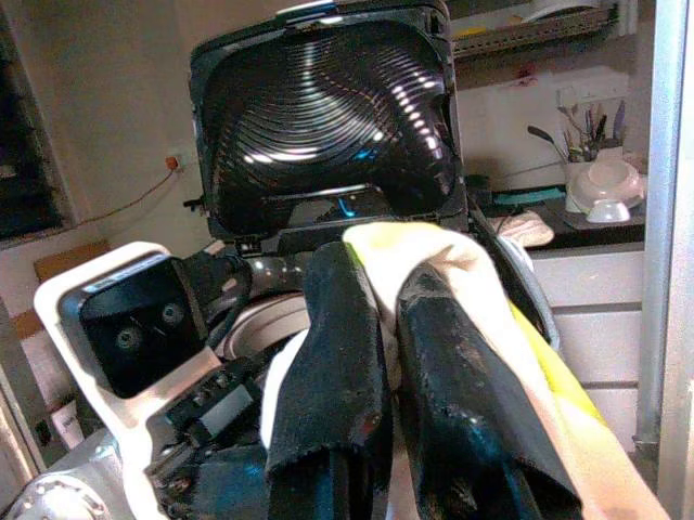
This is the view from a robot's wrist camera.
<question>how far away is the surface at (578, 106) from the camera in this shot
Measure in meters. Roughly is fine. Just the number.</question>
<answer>1.24</answer>
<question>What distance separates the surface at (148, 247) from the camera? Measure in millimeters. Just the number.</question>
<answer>170</answer>
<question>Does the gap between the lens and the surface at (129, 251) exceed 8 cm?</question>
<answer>yes</answer>
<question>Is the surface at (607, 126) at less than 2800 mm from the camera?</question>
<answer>yes</answer>
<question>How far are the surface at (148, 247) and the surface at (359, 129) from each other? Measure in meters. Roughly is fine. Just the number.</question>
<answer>0.53</answer>
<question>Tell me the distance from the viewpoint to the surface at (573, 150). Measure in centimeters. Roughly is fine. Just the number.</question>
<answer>126</answer>
